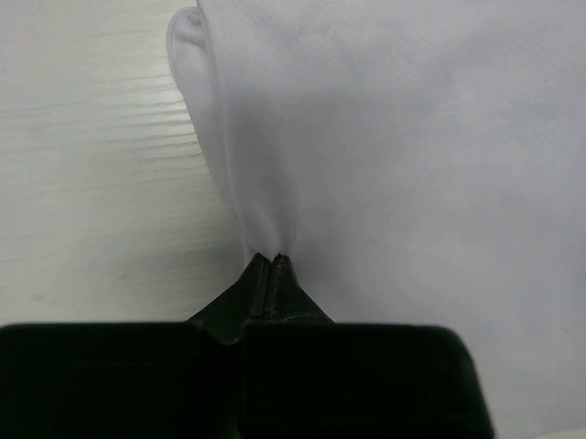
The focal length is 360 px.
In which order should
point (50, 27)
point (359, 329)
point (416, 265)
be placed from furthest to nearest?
1. point (416, 265)
2. point (50, 27)
3. point (359, 329)

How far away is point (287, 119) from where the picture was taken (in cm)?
13.8

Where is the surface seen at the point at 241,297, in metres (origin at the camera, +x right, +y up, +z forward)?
(-0.012, -0.020, 0.096)

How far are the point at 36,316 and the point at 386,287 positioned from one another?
0.497 feet

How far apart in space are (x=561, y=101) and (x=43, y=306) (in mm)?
231

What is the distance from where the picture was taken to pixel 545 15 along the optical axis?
0.136 metres

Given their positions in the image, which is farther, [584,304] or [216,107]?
[584,304]

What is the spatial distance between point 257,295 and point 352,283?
0.070m

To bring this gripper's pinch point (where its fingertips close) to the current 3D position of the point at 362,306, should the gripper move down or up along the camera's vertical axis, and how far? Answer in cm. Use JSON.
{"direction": "down", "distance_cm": 2.1}

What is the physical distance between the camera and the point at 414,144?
0.144 meters

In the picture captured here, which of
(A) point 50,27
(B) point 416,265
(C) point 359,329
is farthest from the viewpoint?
(B) point 416,265

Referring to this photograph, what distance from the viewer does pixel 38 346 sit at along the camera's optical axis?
0.109 feet

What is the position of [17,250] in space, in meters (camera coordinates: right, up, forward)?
(-0.109, -0.011, 0.144)

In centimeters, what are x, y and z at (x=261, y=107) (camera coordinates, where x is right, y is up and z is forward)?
(-0.9, 4.4, 13.5)

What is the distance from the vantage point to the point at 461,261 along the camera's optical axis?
0.159 m

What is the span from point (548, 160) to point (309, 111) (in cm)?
10.5

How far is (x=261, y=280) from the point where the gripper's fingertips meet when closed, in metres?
0.037

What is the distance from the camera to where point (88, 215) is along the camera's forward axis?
0.143 meters

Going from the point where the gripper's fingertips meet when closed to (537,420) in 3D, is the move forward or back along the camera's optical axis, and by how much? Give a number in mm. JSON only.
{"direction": "forward", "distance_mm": 34}

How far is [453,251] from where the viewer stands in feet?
0.516

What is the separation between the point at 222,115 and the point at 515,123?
0.119 meters

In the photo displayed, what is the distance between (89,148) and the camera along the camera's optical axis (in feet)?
0.450

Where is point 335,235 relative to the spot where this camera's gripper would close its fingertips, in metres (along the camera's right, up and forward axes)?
(0.026, 0.012, 0.002)

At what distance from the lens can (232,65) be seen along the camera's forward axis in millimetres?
130

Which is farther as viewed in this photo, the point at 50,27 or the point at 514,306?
the point at 514,306

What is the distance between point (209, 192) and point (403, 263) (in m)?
0.088

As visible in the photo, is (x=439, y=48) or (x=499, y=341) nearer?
(x=439, y=48)
